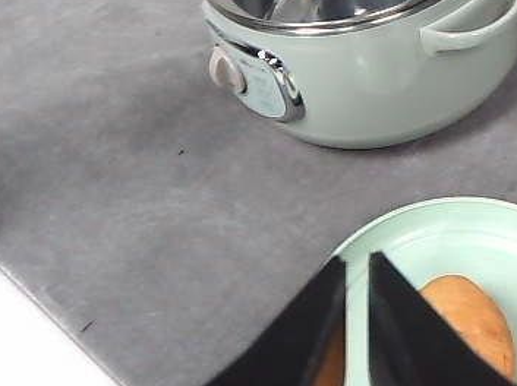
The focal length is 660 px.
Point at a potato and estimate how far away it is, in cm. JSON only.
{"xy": [454, 296], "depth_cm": 36.5}
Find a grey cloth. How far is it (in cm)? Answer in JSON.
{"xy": [51, 106], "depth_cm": 64.5}
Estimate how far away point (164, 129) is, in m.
0.586
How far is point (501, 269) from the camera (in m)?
0.419
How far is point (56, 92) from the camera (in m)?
0.656
